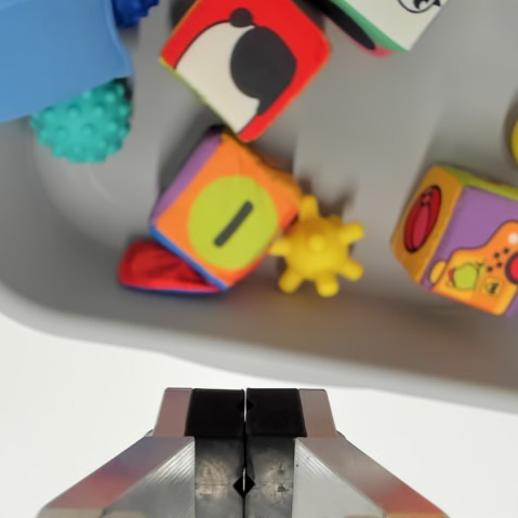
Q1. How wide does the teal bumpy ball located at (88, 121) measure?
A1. The teal bumpy ball located at (88, 121): about 6.3 cm.

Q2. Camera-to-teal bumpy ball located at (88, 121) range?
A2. Depth: 36.2 cm.

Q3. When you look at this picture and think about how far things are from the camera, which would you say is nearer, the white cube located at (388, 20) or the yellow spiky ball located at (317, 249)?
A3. The closer one is the white cube.

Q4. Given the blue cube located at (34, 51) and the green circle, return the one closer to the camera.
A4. The blue cube, I think.

